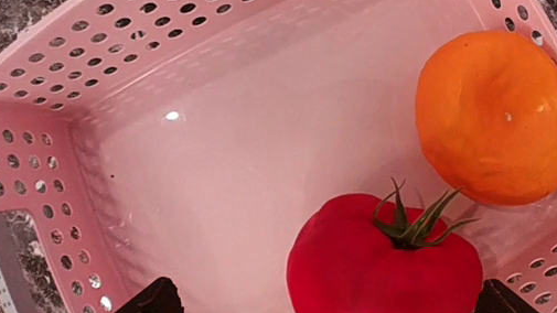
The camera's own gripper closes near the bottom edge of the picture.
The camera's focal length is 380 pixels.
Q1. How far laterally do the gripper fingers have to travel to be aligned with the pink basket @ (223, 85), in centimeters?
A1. Left by 5.9 centimeters

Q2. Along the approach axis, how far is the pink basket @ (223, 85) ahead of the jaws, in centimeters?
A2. 12.9 centimeters

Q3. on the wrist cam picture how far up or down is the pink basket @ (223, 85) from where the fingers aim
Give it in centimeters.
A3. Up by 1.3 centimeters

